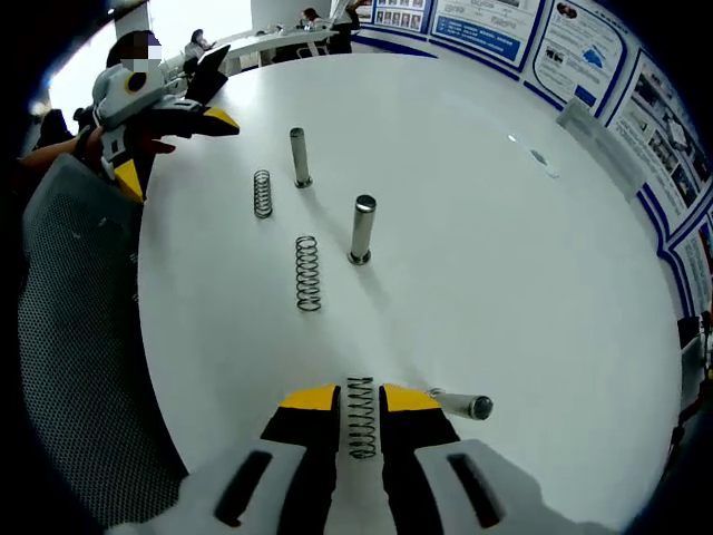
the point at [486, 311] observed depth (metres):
0.160
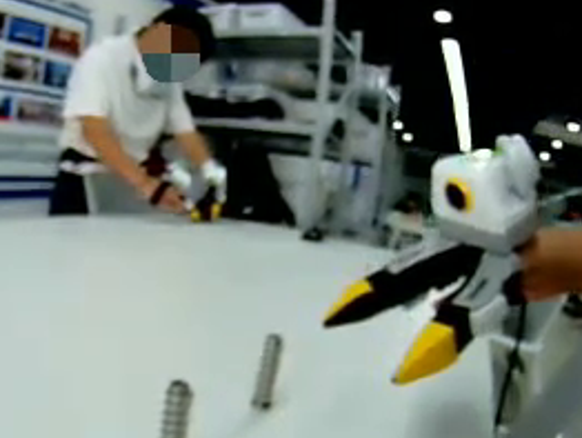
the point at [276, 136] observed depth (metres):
2.779
